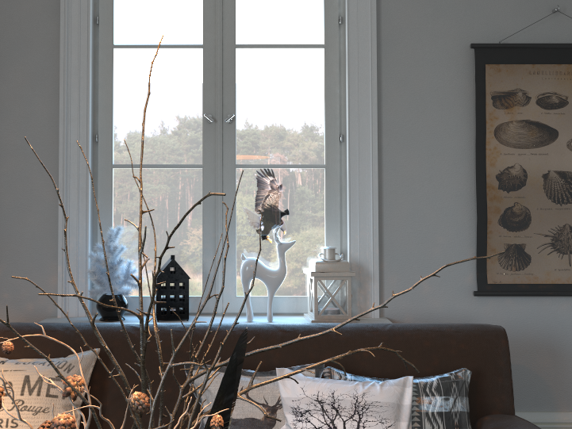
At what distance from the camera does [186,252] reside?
10.5 feet

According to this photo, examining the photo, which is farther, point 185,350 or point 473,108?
point 473,108

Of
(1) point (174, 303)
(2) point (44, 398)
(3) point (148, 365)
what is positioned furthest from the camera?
(1) point (174, 303)

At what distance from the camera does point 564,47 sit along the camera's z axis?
319 centimetres

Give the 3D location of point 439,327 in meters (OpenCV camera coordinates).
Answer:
(0.57, 0.42, 2.64)

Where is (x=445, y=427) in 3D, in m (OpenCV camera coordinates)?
(0.53, 0.71, 2.37)

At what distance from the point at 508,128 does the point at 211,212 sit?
1.37 metres

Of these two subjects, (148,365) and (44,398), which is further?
(148,365)

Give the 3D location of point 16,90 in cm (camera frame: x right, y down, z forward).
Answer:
(-122, -56, 314)

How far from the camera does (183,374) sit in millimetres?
2536

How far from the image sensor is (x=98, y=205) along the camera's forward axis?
3.19 m

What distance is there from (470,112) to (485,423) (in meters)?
1.40

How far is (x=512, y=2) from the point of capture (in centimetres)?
323

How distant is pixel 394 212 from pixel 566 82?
3.09 feet

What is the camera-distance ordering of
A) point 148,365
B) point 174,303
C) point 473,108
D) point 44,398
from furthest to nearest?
point 473,108 → point 174,303 → point 148,365 → point 44,398

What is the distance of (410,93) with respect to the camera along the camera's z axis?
321 cm

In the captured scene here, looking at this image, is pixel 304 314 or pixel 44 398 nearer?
pixel 44 398

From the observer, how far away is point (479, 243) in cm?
319

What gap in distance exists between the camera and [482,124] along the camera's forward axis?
3.18 metres

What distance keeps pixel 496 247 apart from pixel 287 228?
3.05 feet

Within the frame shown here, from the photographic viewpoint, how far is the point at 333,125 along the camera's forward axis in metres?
3.23

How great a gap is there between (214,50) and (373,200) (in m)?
0.99

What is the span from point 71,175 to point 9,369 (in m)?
1.04
